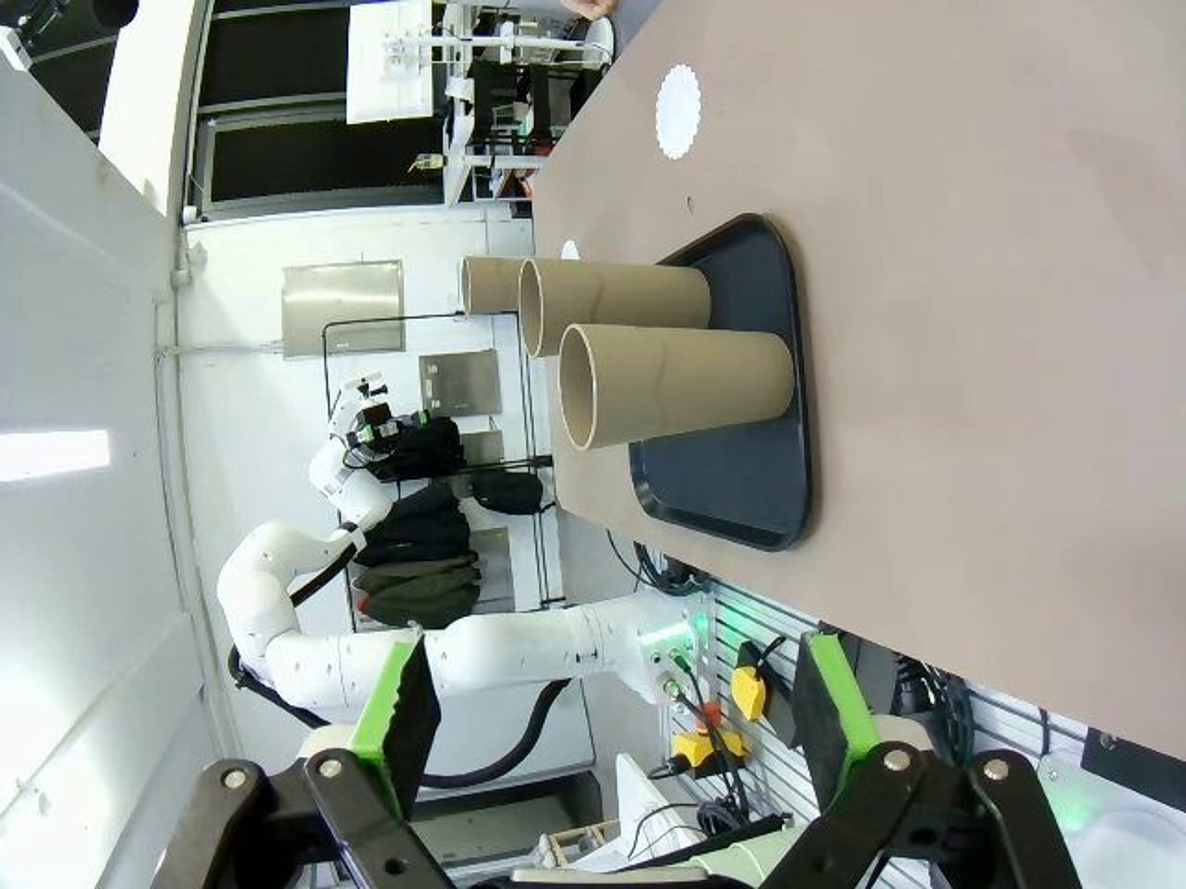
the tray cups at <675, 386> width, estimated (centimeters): 7.3
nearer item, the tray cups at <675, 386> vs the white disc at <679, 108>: tray cups
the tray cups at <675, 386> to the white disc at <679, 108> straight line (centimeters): 33.0
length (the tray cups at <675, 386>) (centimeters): 17.4
